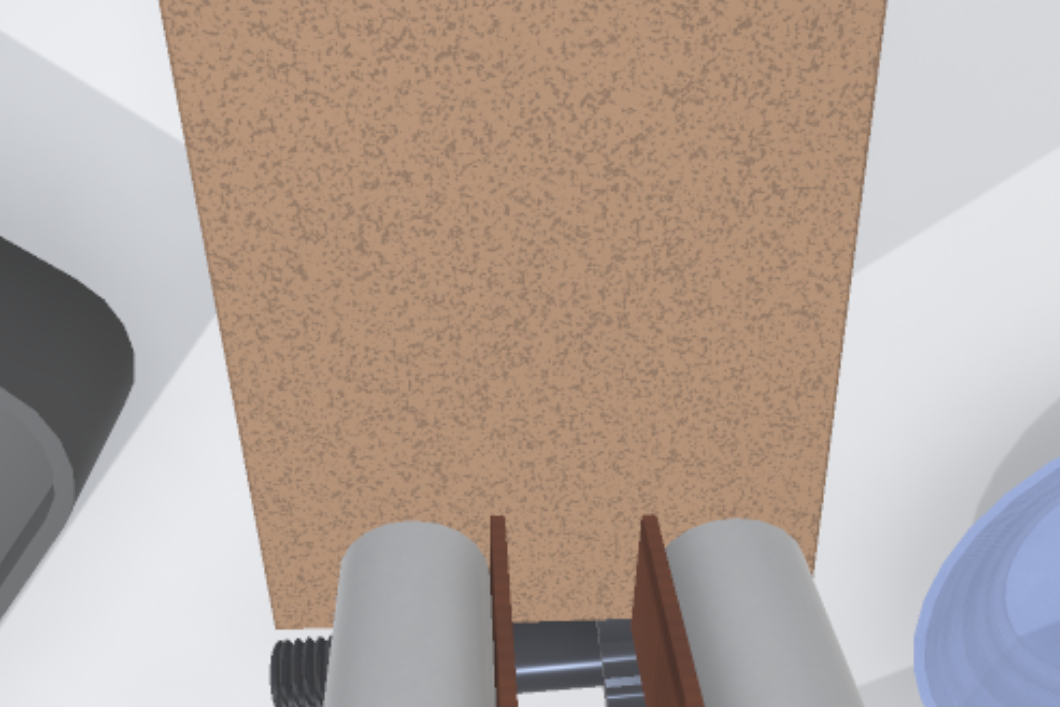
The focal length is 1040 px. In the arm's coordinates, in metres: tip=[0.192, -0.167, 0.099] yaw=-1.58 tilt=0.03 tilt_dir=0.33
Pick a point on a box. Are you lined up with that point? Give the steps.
Box: pixel (527, 132)
Spot straight below the gripper: (526, 231)
Error right in the picture ≈ 0.000 m
Error up in the picture ≈ 0.016 m
Picture right, in the arm's axes = (cos(yaw), sin(yaw)) = (cos(-1.58), sin(-1.58)) = (-0.009, -1.000)
Picture up, in the arm's axes = (-sin(yaw), cos(yaw)) = (1.000, -0.009)
Move = error right · picture right + error up · picture up = 0.000 · (-0.009, -1.000) + 0.016 · (1.000, -0.009) = (0.016, 0.000) m
Goal = tip + move = (0.192, -0.167) + (0.016, 0.000) = (0.208, -0.167) m
Length of the move = √(0.016² + 0.000²) = 0.016 m
Lined up (within 0.02 m)? 0.016 < 0.02, so yes
